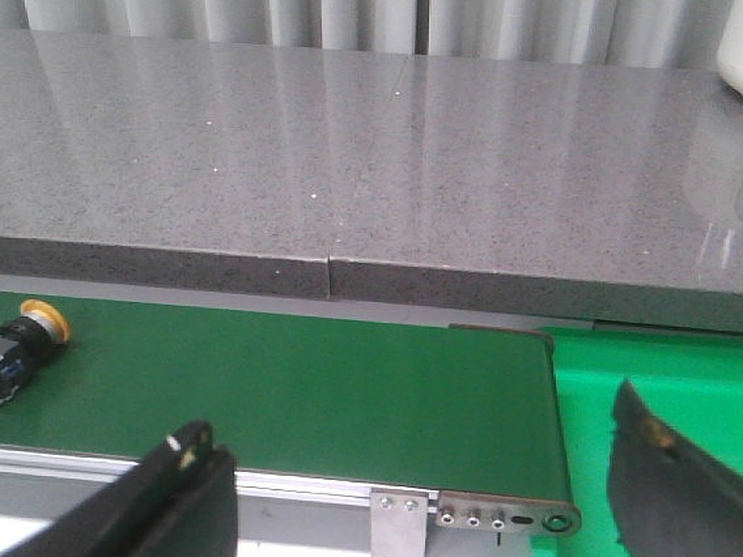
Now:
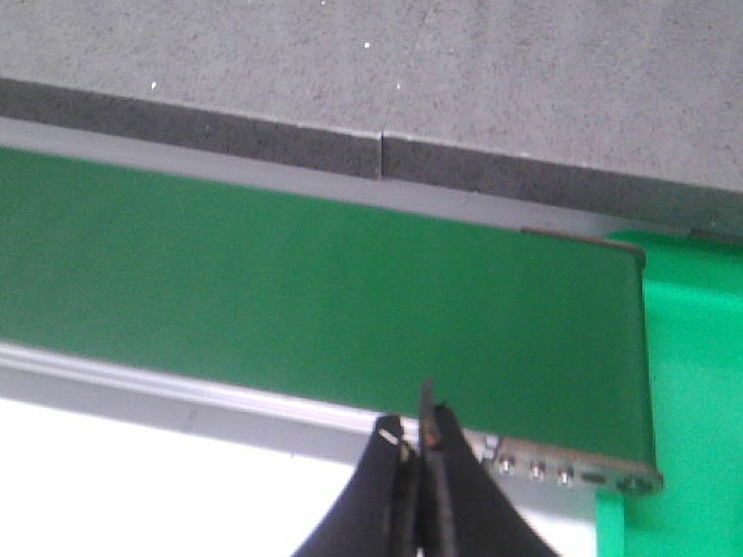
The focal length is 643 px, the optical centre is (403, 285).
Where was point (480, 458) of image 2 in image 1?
[425, 513]
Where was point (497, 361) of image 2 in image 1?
[432, 427]
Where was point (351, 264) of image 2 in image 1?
[304, 361]
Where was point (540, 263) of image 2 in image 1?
[465, 350]
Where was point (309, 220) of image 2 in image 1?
[268, 330]
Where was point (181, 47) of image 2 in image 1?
[157, 206]
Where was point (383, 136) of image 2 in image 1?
[330, 260]
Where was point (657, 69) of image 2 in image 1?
[549, 201]
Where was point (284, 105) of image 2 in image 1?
[245, 243]
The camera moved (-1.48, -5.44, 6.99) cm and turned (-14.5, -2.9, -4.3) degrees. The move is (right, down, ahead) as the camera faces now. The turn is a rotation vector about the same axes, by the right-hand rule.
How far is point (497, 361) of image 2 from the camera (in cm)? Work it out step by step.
In image 1: (432, 427)
Lens distortion: small
With the camera's turn undone = (432, 427) rotated by (14.5, 2.9, 4.3) degrees = (459, 265)
Parallax in y = 265 - 361 = -96 px
Pixels from centre = 265 - 285 = -20 px
Depth = (focal length * move down - pixels from centre * move ahead) / parallax = (643 * (-5.44) - (-20) * 6.99) / (-96) = (-3497.92 - (-139.8)) / (-96) = -3358.12 / (-96) = 35.0 cm
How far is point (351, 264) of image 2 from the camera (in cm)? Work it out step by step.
In image 1: (304, 361)
Lens distortion: small
With the camera's turn undone = (304, 361) rotated by (14.5, 2.9, 4.3) degrees = (338, 191)
Parallax in y = 191 - 264 = -73 px
Pixels from centre = 191 - 285 = -94 px
Depth = (focal length * move down - pixels from centre * move ahead) / parallax = (643 * (-5.44) - (-94) * 6.99) / (-73) = (-3497.92 - (-657.06)) / (-73) = -2840.86 / (-73) = 38.9 cm
